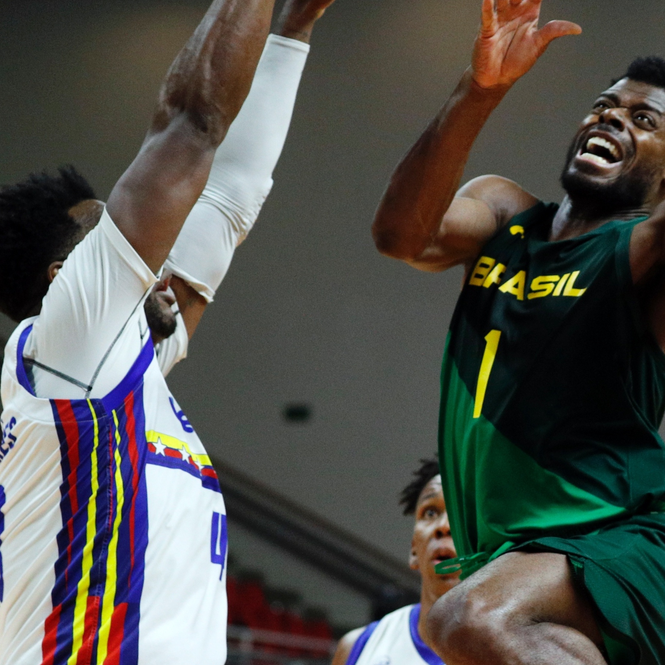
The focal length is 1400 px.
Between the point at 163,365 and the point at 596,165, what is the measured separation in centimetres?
117

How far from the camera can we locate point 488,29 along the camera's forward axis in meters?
3.38

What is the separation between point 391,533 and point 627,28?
5.78m

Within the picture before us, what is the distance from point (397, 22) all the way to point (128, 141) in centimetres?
334

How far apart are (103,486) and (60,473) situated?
0.09 m

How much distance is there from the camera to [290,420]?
15.6 m

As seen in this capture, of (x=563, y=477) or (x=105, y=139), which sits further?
(x=105, y=139)

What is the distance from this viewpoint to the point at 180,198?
2.89 metres

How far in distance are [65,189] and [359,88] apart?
12.2m

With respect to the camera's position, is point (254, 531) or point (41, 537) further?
point (254, 531)

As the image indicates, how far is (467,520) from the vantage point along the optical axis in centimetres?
333

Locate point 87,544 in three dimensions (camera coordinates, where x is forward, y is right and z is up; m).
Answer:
(2.91, -0.51, -0.44)

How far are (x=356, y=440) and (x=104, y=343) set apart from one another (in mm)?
12464

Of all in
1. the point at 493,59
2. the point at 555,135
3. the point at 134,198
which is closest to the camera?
the point at 134,198

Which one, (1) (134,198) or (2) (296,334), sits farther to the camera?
(2) (296,334)

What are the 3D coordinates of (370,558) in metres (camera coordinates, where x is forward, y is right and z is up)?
(14.99, 0.40, -2.42)

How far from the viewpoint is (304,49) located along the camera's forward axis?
3898 mm

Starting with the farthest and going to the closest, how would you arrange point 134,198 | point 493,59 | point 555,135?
point 555,135 → point 493,59 → point 134,198

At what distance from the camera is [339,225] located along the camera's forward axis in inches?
604

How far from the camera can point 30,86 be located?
1658cm

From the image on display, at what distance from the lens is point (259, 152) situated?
3770mm

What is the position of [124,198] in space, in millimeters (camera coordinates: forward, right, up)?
(2875, -423, 273)

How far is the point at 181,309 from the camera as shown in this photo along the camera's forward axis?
3588mm
